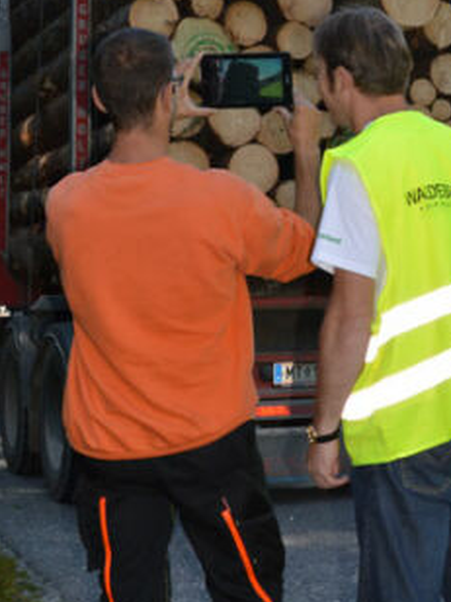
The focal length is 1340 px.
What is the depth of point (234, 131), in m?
7.91
